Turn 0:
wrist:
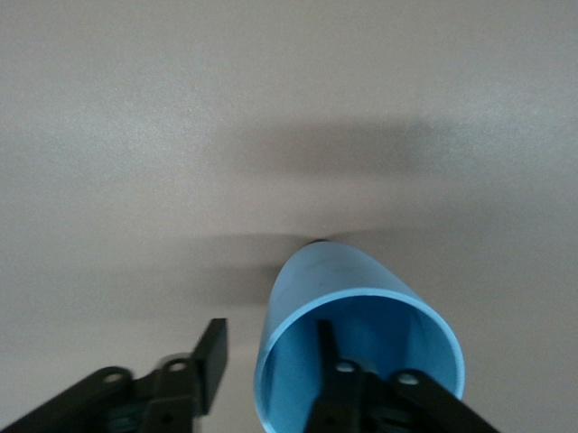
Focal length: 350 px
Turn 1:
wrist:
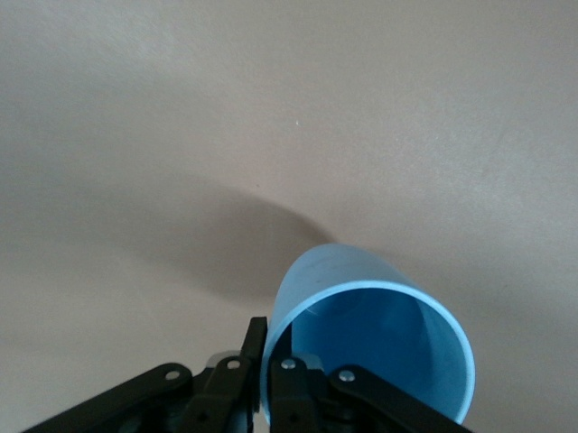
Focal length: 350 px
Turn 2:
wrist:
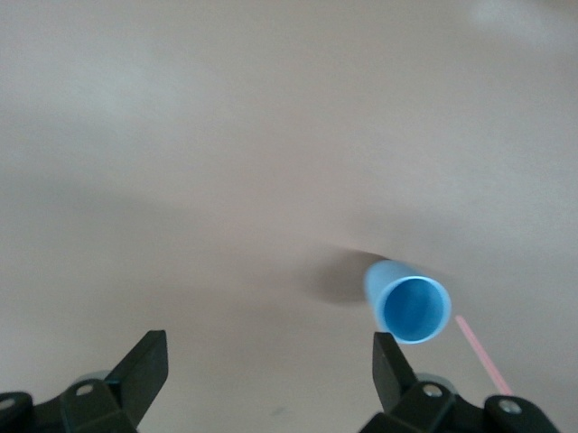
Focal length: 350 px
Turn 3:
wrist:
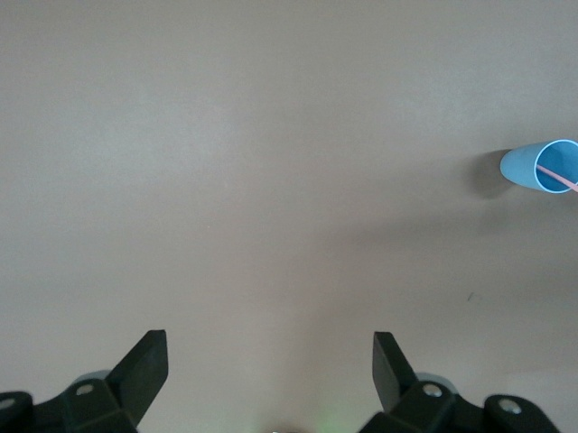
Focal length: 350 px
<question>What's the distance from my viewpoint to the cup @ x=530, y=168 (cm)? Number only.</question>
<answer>51.5</answer>
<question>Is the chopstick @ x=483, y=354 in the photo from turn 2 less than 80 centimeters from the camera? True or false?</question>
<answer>True.</answer>
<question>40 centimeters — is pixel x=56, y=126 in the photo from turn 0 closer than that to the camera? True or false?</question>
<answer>True.</answer>
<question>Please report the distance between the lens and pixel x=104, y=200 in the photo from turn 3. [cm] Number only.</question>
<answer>59.9</answer>
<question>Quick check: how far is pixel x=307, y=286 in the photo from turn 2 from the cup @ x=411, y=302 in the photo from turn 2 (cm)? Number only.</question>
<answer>13.2</answer>
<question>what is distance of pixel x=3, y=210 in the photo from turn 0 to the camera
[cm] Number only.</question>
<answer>19.9</answer>
